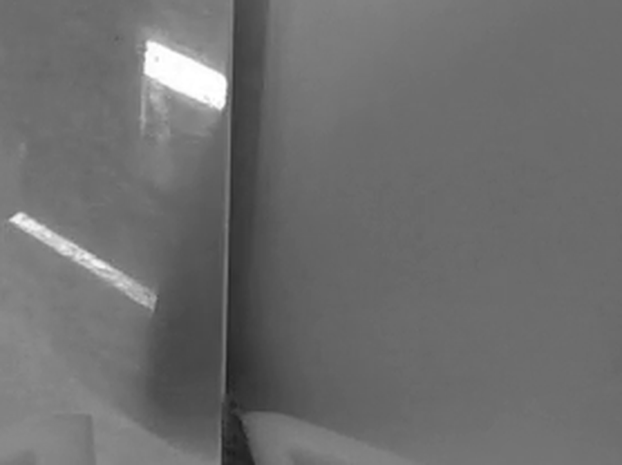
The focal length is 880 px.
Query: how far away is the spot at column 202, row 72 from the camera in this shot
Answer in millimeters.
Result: 80
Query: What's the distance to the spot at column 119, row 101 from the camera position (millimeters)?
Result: 83
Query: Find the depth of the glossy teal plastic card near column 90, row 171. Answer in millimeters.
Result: 88
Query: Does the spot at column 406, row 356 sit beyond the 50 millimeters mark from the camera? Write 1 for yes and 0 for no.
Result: 1
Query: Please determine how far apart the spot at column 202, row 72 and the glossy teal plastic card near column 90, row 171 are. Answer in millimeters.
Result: 17
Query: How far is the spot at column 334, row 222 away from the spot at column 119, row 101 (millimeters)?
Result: 26
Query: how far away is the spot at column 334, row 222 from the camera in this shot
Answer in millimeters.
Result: 94
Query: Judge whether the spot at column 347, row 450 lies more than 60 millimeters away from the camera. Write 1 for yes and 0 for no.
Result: 1
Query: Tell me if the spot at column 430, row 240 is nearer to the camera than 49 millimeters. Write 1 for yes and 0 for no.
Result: 0
